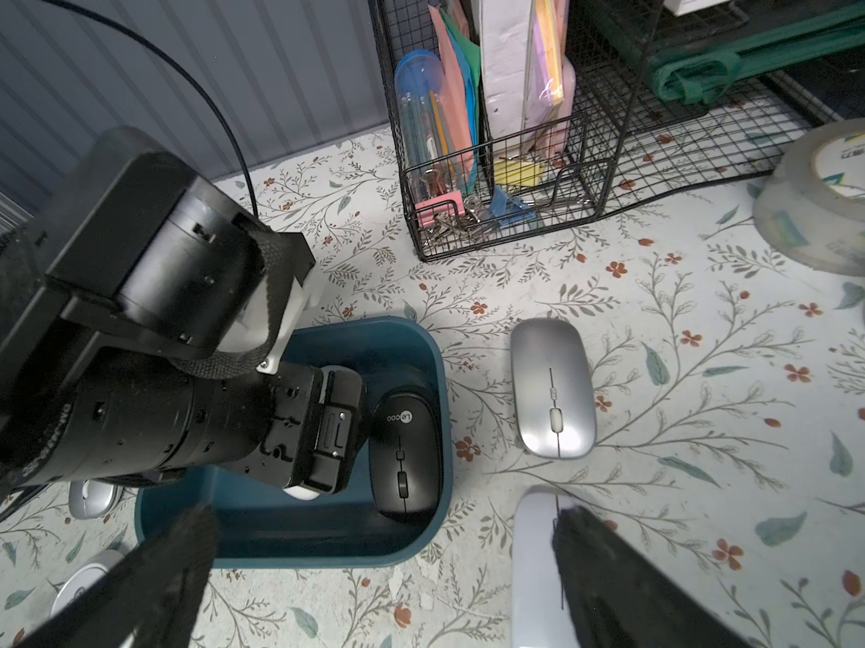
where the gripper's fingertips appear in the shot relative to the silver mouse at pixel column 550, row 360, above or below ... Below.
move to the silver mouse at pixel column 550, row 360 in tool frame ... Right 13 cm, then down 7 cm, then forward 18 cm.
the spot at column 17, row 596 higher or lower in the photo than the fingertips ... Lower.
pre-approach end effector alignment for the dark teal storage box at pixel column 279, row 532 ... Left 9 cm, then down 19 cm.
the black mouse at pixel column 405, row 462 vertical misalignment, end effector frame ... Down 12 cm.
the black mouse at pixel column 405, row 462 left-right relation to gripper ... Right.
